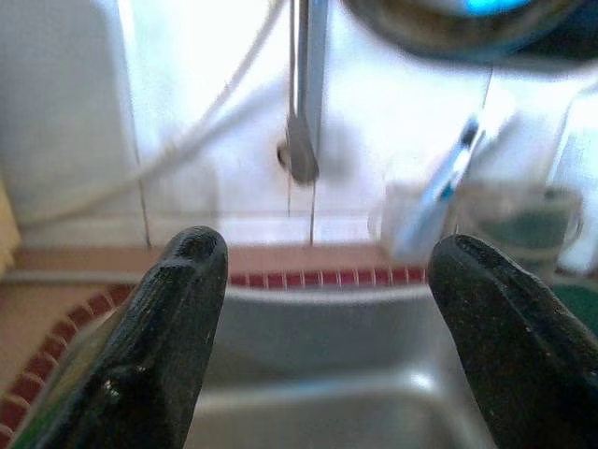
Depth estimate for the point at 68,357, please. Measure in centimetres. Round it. It's roughly 29 centimetres from the lens.
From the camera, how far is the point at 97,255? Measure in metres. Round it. Approximately 0.39 metres.
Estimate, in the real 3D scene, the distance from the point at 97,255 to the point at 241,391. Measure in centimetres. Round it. They're about 21 centimetres apart.
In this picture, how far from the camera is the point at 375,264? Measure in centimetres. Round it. Close to 42 centimetres.
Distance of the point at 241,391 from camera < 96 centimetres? Yes.
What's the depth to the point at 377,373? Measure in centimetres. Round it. 44 centimetres.
